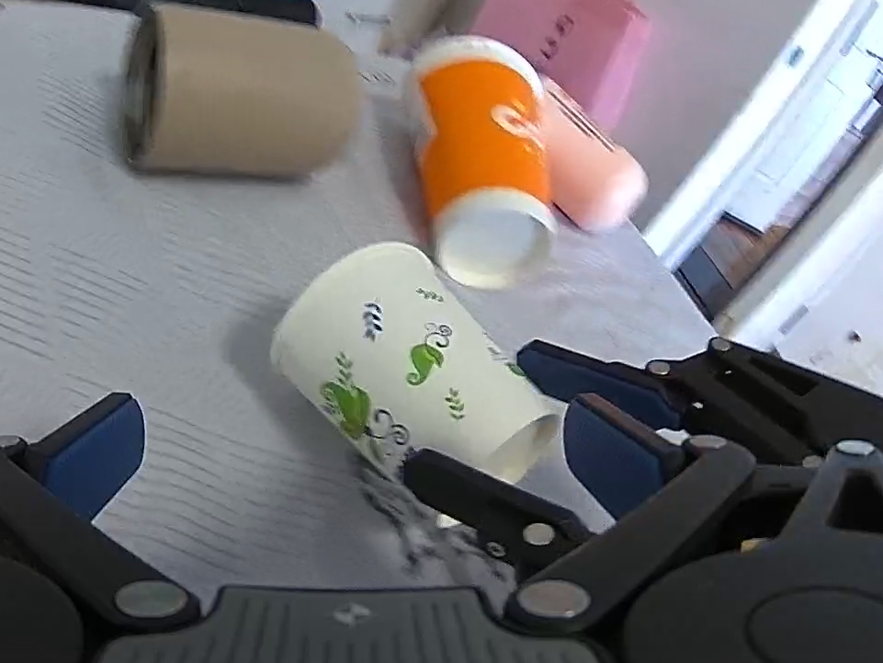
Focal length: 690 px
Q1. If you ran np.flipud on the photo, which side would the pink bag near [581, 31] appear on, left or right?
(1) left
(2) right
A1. (2)

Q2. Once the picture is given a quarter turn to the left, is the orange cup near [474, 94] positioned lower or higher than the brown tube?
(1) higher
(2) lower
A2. (1)

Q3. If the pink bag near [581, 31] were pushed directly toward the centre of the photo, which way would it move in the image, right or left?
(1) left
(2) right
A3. (1)

